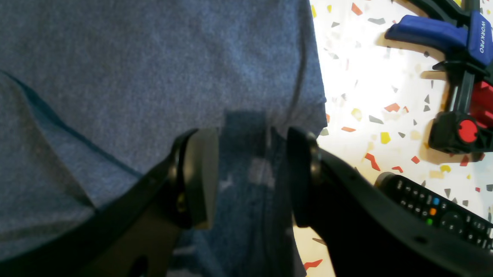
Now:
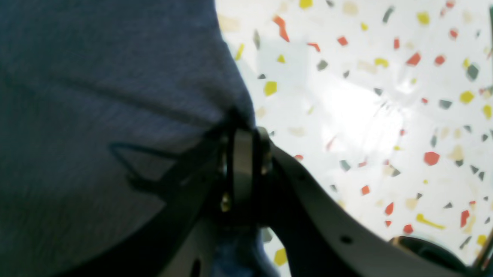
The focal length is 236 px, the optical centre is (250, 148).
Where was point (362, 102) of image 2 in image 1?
out of view
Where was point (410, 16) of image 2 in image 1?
out of view
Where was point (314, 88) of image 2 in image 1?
out of view
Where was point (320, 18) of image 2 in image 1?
out of view
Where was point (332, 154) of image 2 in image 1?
out of view
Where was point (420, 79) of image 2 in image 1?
out of view
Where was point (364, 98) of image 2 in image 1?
out of view
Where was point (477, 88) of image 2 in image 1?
out of view
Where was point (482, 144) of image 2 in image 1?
out of view
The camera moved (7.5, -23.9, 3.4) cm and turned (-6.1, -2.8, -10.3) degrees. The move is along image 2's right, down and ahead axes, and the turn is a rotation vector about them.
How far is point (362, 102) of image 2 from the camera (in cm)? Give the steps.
Same point in image 1: out of view, so can't triangulate
Estimated depth ≈ 18.7 cm
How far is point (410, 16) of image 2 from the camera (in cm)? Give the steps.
Same point in image 1: out of view, so can't triangulate
Estimated depth ≈ 19.0 cm
